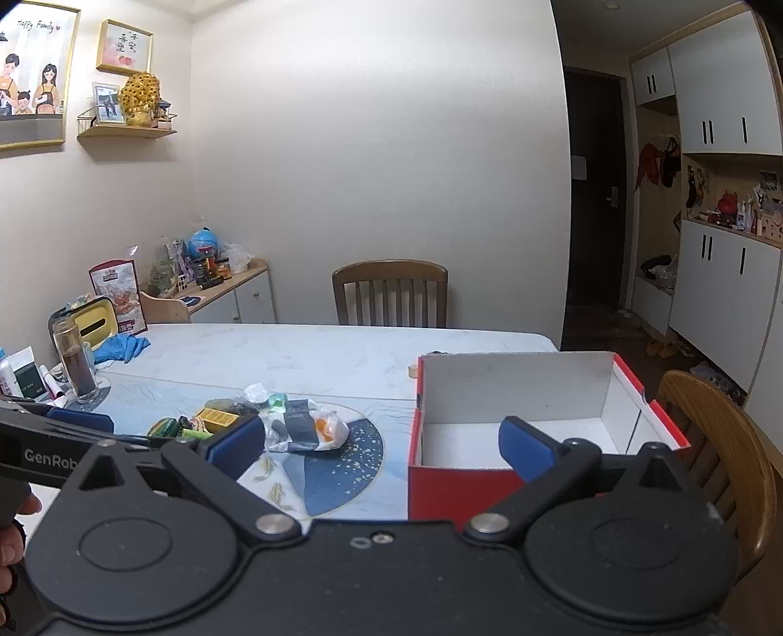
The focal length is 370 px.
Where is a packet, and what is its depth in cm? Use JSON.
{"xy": [306, 430], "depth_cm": 47.1}
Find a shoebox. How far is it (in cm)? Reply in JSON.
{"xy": [510, 391], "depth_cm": 48.0}
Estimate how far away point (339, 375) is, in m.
0.668
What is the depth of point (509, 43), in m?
1.052
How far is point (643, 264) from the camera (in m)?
2.501
